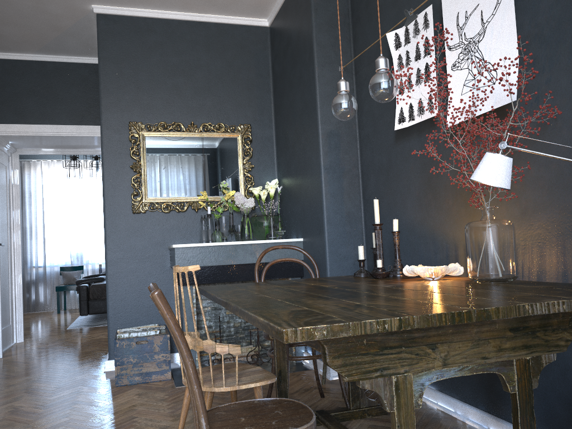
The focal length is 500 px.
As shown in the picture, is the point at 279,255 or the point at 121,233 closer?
the point at 279,255

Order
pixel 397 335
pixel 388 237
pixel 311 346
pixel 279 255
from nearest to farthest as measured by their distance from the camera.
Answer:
pixel 397 335 < pixel 311 346 < pixel 388 237 < pixel 279 255

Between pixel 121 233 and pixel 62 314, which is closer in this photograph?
pixel 121 233

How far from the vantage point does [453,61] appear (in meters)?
2.32

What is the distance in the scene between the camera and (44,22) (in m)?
4.36

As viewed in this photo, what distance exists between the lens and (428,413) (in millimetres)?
2574

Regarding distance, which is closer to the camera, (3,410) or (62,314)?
(3,410)

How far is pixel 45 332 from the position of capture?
6.32m

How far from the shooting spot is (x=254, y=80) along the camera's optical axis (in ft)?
14.8

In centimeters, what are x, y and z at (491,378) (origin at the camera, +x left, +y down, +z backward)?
(-95, 72, -229)

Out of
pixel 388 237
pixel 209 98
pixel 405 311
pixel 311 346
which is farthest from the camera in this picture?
pixel 209 98

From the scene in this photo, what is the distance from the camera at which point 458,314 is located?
1.18 meters

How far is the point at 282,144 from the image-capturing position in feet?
14.2

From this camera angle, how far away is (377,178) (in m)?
3.28

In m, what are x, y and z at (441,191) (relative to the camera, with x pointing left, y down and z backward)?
(-0.82, -0.16, -2.61)

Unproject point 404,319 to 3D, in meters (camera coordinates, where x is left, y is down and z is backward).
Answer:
(-0.27, 0.22, -1.13)

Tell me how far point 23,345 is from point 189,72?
351 cm

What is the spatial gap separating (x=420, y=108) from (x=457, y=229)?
660 millimetres

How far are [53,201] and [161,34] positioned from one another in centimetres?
601

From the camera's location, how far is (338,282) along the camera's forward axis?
7.64ft

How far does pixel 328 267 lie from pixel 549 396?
1.68 metres

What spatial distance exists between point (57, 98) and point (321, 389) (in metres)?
4.02

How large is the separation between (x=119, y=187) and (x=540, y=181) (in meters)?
3.21
